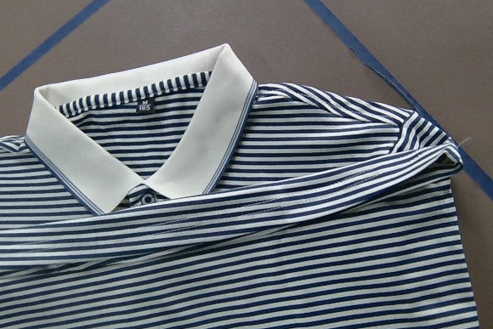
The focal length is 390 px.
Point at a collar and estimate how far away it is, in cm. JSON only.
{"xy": [89, 172], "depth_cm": 30.9}
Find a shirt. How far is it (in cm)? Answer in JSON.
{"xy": [193, 221], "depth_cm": 28.9}
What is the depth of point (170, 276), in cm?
29.3
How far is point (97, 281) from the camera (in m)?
0.300
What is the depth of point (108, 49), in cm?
33.2
